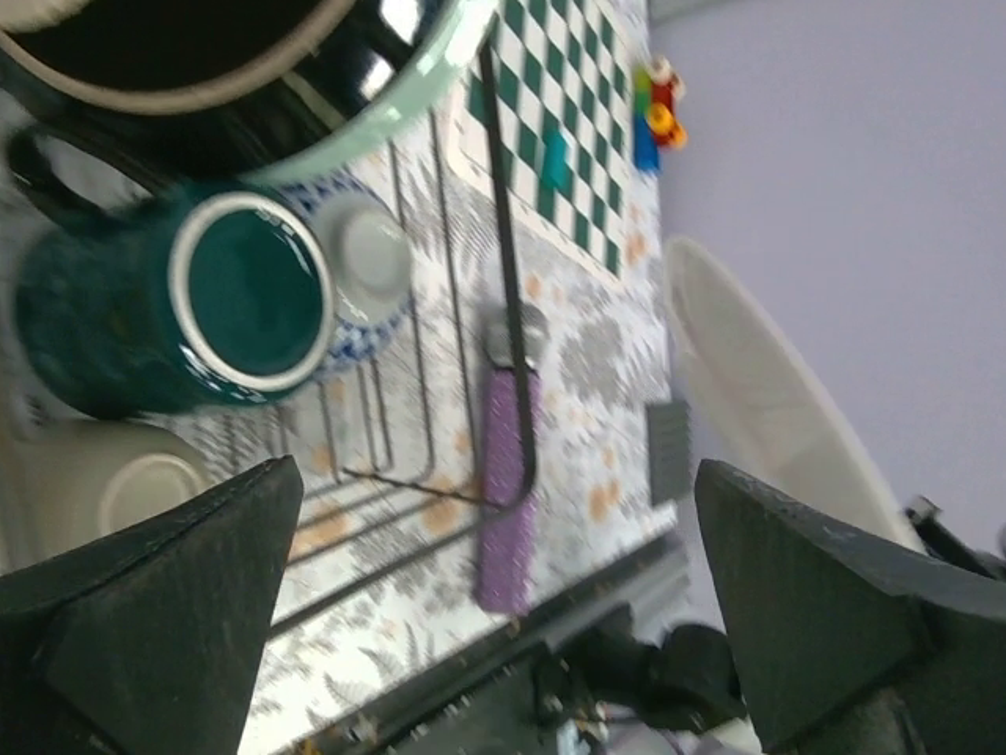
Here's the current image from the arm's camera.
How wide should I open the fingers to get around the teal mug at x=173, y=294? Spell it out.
Eleven centimetres.
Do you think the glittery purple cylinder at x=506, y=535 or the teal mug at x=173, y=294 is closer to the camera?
The teal mug.
